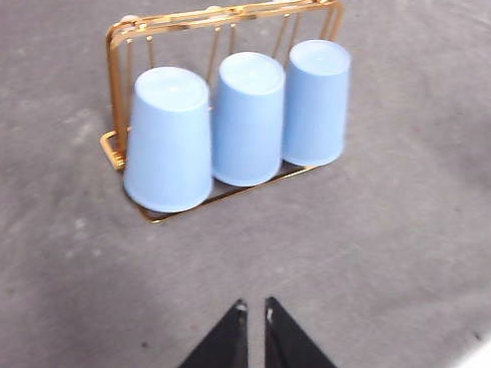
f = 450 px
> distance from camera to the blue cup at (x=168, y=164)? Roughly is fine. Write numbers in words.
thirty-eight centimetres
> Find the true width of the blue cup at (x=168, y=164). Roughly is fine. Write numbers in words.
seven centimetres
